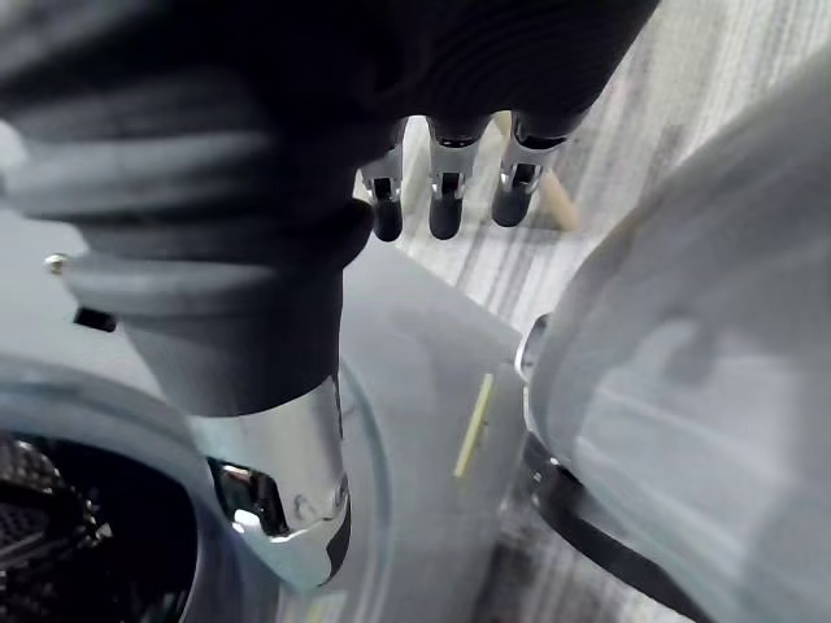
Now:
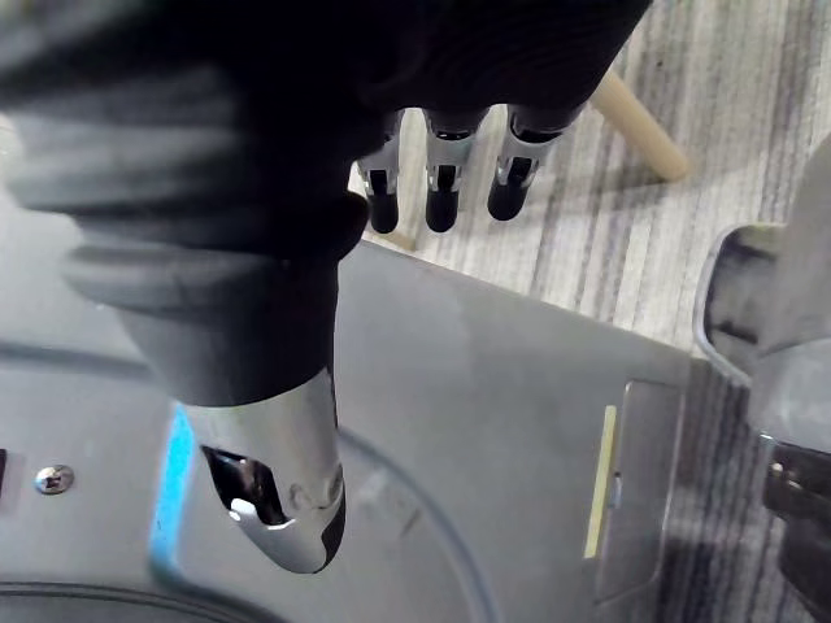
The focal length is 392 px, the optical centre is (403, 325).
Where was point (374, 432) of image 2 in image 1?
[342, 356]
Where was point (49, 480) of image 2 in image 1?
hidden
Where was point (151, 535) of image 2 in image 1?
hidden
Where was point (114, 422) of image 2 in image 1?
hidden
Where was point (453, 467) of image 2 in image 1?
[385, 393]
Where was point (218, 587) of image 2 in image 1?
hidden
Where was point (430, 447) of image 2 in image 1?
[373, 375]
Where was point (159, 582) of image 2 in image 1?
hidden
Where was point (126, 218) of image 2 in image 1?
on the gripper
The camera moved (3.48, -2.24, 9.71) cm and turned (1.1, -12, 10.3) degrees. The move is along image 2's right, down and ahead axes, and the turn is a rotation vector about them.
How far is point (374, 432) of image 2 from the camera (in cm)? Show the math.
Same point in image 1: (342, 356)
Lens distortion: small
With the camera's turn undone = (342, 356) rotated by (-1.1, 12, -10.3) degrees = (431, 366)
Parallax in y = 366 - 432 = -66 px
Pixels from centre = 366 - 325 = 41 px
Depth = (focal length * move down - pixels from centre * move ahead) / parallax = (392 * (-2.24) - 41 * 9.71) / (-66) = (-878.08 - 398.11) / (-66) = -1276.19 / (-66) = 19.3 cm
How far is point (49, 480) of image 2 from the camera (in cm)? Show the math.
Same point in image 1: hidden, so can't triangulate
Estimated depth ≈ 12.5 cm
